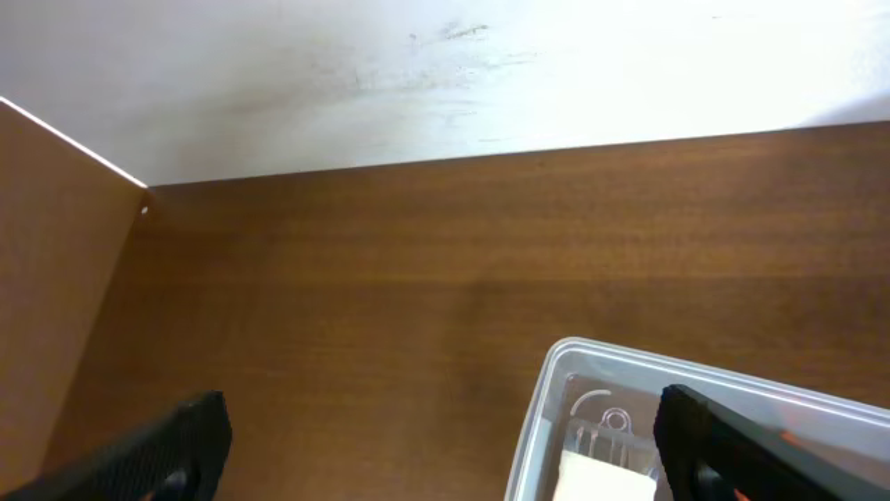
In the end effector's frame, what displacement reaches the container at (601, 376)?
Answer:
right 13.5 cm / down 19.9 cm / forward 23.5 cm
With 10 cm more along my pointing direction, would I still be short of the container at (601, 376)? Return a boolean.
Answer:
true
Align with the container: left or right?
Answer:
right
